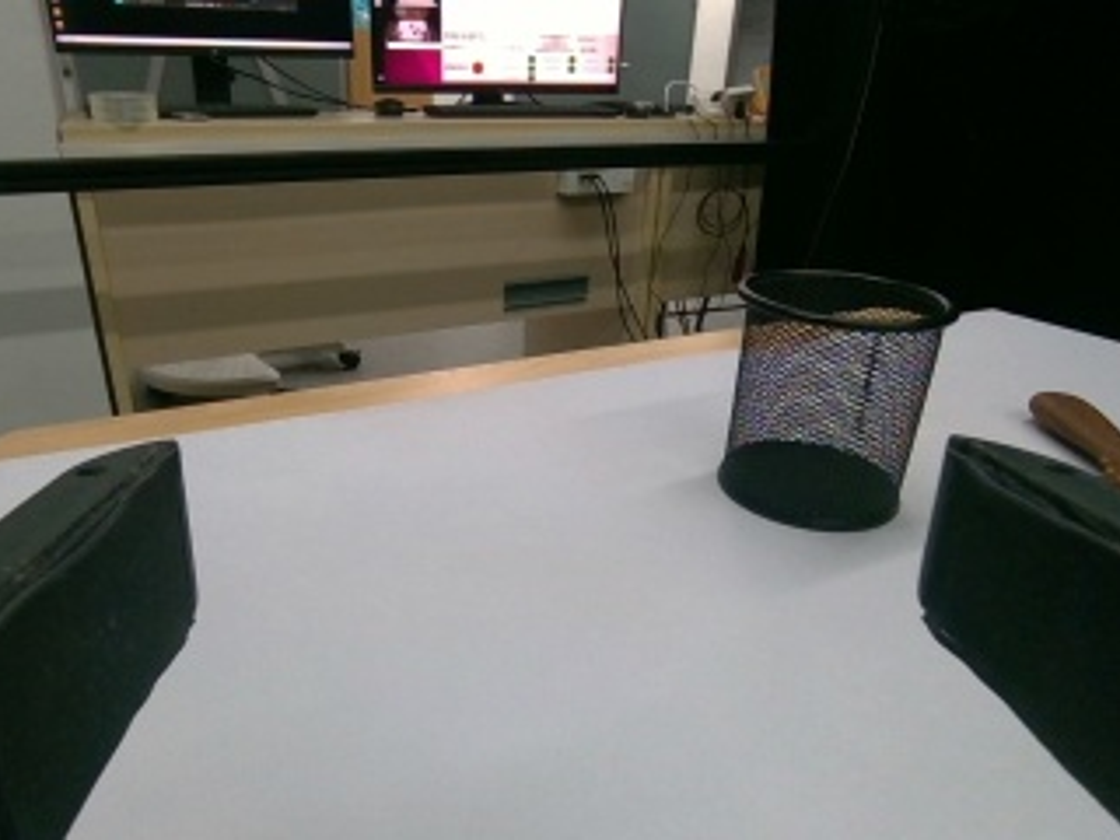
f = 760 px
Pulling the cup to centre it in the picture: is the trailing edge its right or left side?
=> right
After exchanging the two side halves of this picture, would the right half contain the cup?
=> no
